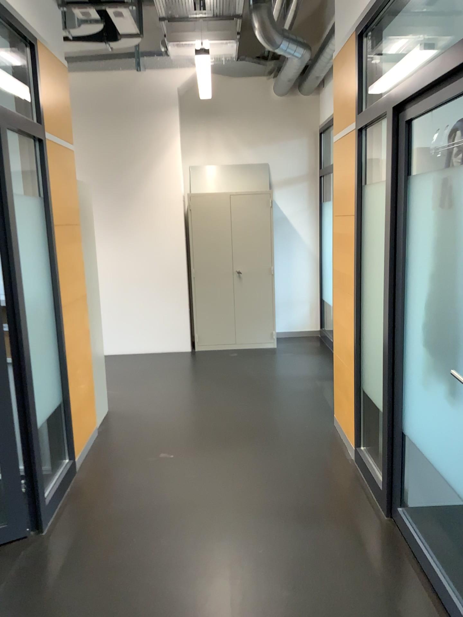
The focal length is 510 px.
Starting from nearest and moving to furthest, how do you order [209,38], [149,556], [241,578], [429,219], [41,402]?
[429,219] → [241,578] → [149,556] → [41,402] → [209,38]

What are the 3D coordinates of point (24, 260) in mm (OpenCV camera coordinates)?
(-1018, -204, 2539)

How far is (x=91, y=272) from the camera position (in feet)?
13.2

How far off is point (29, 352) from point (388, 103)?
2099mm

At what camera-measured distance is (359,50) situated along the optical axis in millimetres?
2912

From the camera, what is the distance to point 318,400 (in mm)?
4480

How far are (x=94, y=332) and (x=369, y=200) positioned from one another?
2282mm

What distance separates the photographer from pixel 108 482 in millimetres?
3160

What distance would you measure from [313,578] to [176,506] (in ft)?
2.96

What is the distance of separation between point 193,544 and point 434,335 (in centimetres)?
152

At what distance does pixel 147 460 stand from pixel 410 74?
8.92ft

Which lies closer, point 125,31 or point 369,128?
point 369,128

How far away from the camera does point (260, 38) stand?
443 centimetres

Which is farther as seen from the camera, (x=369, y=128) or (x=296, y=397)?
(x=296, y=397)

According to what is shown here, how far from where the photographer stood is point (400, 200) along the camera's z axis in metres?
2.36

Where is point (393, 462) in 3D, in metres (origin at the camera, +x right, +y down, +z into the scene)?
(0.83, 0.82, 2.62)

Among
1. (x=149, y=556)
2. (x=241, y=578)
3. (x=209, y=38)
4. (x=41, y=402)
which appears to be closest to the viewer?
(x=241, y=578)

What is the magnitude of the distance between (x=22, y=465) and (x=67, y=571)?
559 millimetres

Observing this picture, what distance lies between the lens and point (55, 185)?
3.09 meters

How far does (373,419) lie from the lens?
3014 millimetres

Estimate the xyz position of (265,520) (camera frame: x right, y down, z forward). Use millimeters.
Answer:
(183, 1150, 2705)

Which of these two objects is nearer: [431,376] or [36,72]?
[431,376]

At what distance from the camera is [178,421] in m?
4.09
